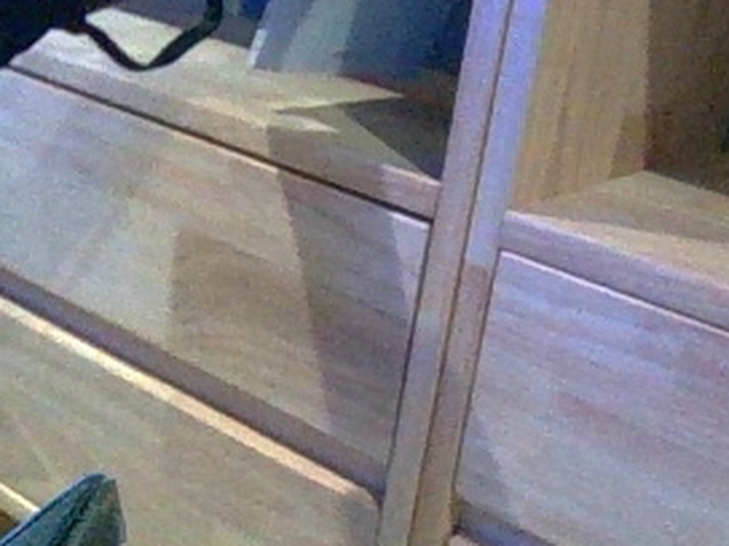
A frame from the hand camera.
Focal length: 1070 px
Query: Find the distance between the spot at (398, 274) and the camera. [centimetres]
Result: 52.3 cm
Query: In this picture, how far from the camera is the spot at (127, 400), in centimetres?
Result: 67.2 cm
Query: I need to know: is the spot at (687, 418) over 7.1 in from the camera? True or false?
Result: True
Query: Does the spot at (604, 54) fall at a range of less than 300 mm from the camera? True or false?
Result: False
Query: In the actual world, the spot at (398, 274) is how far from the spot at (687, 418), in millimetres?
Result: 158 mm
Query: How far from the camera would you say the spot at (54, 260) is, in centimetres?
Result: 69.3 cm
